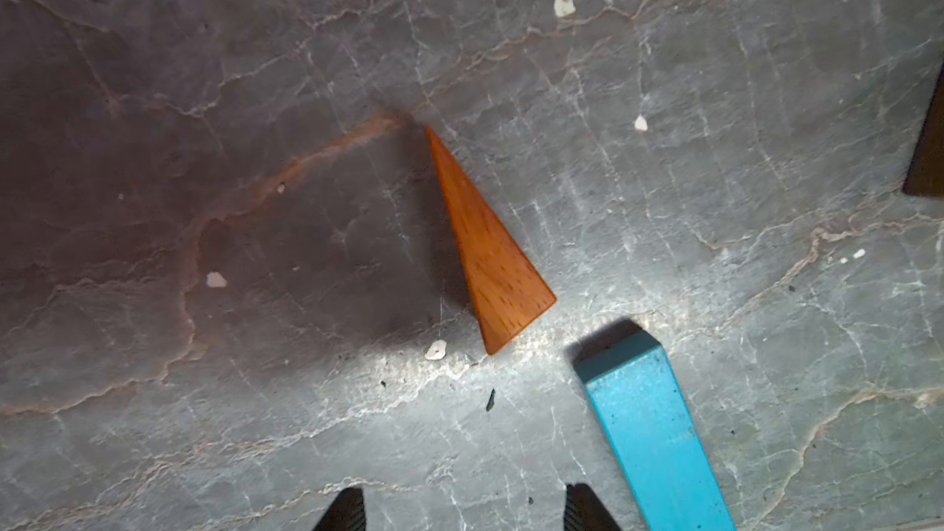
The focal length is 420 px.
Q1. what sideways move puts the gripper in line with the blue bar? No need to be exact.
A1. right by 7 centimeters

Q2. fingertips to the blue bar, forward component along the gripper's pointing direction only? No need to be exact.
A2. about 4 centimeters

Q3. Measured only along the gripper's pointing direction, how far away from the fingertips is the orange-brown wedge? No need to be exact.
A3. about 4 centimeters

